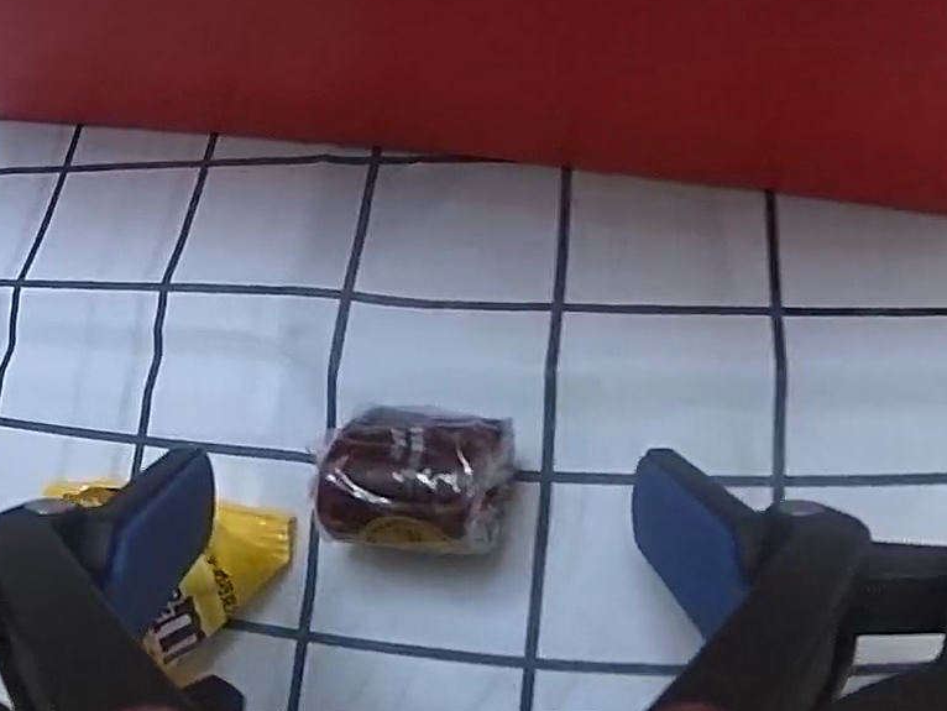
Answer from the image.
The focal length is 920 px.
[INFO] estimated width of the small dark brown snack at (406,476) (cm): 3.4
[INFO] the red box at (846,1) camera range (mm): 135
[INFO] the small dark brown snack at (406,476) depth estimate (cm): 15.8
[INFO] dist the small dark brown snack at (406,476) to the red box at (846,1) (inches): 4.3
